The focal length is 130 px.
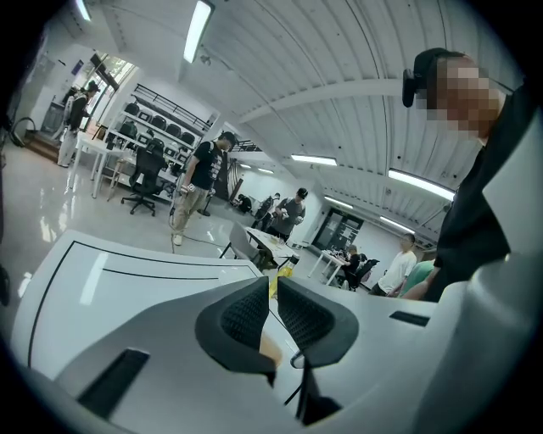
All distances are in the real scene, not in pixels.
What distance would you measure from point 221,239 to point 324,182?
14.252ft

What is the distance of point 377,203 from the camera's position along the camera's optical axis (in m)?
4.058

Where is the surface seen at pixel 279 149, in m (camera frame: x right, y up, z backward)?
(0.216, 2.400, -4.348)

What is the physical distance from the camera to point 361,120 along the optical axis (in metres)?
1.612

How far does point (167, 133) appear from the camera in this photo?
2.099m

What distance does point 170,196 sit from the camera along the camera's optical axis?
283.3cm

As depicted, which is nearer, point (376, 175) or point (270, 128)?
point (376, 175)

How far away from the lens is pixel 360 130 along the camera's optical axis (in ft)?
5.935

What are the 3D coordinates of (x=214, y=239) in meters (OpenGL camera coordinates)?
(-1.292, -0.520, -2.630)

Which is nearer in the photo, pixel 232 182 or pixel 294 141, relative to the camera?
pixel 294 141

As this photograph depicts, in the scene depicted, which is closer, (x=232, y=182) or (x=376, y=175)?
(x=376, y=175)

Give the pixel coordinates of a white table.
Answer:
[128, 258]

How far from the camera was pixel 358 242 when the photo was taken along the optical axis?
4983 millimetres

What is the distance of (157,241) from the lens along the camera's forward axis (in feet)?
4.934

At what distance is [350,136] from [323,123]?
598 millimetres

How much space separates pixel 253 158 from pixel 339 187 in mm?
3937

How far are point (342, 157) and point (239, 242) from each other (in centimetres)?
315.7

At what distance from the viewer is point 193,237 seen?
2201 millimetres
